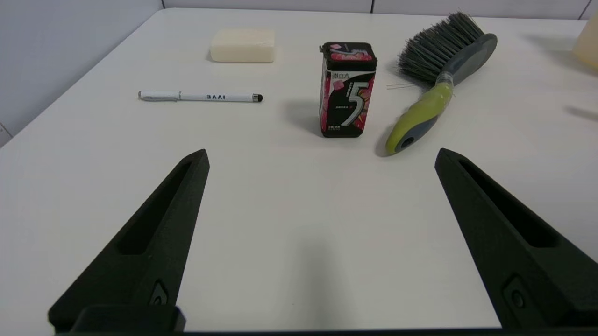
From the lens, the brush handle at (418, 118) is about 28 centimeters away.
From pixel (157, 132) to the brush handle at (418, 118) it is 25 centimeters.
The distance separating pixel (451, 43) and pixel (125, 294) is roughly 42 centimeters.
